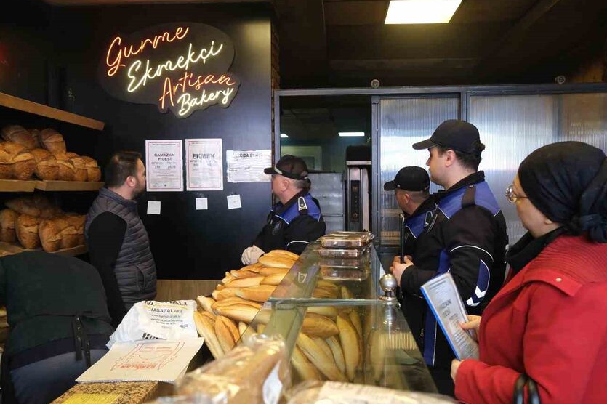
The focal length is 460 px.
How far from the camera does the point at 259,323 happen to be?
3.45ft

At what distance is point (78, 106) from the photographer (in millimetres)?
4104

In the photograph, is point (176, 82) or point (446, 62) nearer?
point (176, 82)

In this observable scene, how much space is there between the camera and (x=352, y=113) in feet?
32.8

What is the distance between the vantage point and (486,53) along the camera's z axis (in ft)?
19.4

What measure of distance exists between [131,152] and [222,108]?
110 centimetres

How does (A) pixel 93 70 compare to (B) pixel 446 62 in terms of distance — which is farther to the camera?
(B) pixel 446 62

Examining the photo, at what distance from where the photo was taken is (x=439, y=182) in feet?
7.42

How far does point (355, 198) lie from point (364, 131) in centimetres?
821

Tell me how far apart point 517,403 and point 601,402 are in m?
0.31

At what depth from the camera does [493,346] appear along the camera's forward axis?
4.19 ft

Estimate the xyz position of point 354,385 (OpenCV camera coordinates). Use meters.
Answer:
(0.06, 0.23, 0.58)

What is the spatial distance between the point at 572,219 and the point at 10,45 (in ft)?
12.9

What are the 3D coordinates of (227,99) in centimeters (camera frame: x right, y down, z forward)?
(-65, -87, 396)

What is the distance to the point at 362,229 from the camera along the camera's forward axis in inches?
193

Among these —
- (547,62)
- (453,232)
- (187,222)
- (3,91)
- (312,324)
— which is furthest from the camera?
(547,62)

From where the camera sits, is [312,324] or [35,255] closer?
[312,324]

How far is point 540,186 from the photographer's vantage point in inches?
47.0

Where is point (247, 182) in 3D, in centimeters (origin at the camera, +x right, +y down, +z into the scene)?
(-48, -16, 397)

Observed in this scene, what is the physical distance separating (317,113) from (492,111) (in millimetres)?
6388

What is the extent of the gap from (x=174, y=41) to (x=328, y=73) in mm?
3244

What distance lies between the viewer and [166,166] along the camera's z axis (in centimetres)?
405

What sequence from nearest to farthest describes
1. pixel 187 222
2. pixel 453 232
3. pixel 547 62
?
pixel 453 232
pixel 187 222
pixel 547 62
